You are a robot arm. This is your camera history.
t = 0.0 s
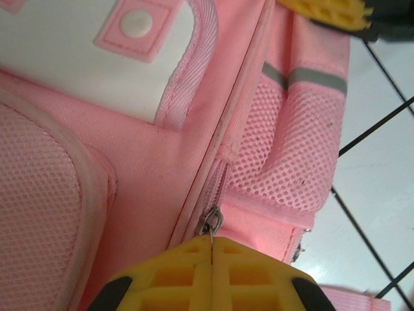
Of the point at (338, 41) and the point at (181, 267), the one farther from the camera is the point at (338, 41).
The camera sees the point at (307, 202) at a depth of 12.7 centimeters.
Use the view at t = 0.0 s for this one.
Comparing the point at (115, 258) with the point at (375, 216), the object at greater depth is the point at (375, 216).
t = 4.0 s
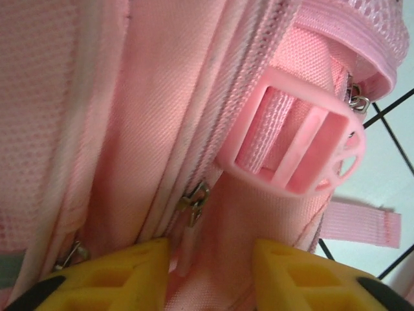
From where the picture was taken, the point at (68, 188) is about 6.5 centimeters away.
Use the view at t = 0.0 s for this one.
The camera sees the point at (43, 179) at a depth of 9.6 centimeters.
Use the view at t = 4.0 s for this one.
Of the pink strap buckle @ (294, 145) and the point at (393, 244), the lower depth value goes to the pink strap buckle @ (294, 145).
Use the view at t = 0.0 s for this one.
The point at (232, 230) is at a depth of 12.7 centimeters.
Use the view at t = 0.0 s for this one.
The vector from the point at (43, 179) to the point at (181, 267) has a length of 6.4 centimeters.
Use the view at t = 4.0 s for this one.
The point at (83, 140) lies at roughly 6.4 centimeters from the camera.
